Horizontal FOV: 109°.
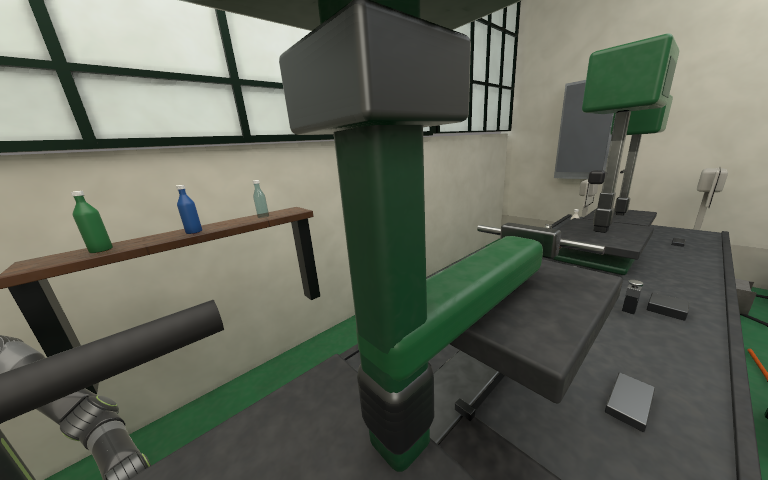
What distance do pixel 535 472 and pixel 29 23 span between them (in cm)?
269.5

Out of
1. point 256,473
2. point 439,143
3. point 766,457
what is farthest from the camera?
point 439,143

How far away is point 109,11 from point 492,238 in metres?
5.049

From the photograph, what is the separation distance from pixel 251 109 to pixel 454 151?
2609 mm

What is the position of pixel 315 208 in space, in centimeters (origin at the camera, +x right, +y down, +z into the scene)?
(-62.8, -28.9, 250.2)

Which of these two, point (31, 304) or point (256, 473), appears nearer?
point (256, 473)

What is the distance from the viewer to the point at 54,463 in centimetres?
166.9

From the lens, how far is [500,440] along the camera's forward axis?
81.0cm

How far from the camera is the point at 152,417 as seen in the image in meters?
1.966

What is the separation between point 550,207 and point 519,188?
1.907ft

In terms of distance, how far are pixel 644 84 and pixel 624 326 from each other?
1323mm

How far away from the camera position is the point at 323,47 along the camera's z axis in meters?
0.279

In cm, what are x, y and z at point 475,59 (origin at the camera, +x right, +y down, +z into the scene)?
(119.0, -234.8, 355.2)

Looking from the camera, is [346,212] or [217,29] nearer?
[346,212]

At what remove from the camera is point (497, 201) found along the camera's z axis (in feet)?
15.800

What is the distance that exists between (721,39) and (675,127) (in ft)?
2.757

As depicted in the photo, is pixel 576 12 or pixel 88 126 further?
pixel 576 12

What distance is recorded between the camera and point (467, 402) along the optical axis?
925 millimetres

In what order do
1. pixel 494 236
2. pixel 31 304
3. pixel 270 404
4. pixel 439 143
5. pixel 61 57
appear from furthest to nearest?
pixel 494 236, pixel 439 143, pixel 61 57, pixel 31 304, pixel 270 404

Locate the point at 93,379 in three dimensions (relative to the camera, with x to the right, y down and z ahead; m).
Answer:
(-0.235, 0.113, 0.221)

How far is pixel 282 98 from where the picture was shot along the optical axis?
2.084 meters

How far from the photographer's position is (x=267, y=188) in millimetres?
2187

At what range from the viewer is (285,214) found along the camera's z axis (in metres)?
1.537
